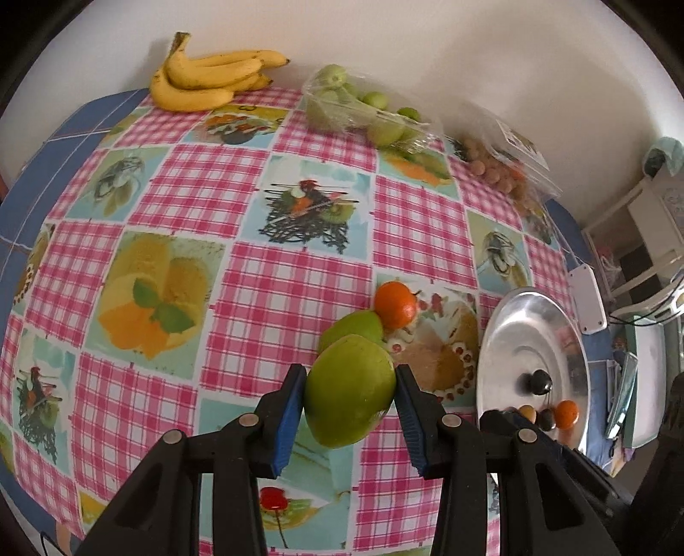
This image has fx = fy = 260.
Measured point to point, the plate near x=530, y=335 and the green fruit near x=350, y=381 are 270 mm apart.
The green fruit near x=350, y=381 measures 36 mm across.
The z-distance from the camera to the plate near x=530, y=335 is 256 mm.
